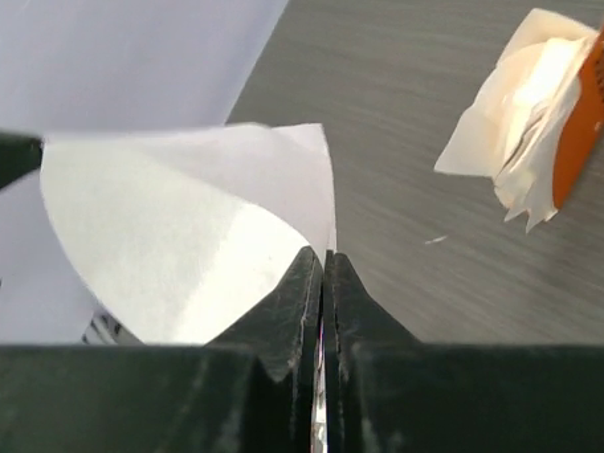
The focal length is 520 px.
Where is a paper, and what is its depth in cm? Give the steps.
Position in the image: (543, 56)
Opposite edges: (494, 189), (591, 27)
Size in the image = √((591 - 494)² + (189 - 27)²) = 189 px
Physical size ≈ 13.5 cm
Distance from the camera = focal length × physical size / size in the image = 520 × 13.5 / 189 = 37.1 cm
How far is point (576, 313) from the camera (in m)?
0.43
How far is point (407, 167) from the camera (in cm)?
58.4
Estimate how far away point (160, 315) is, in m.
0.17
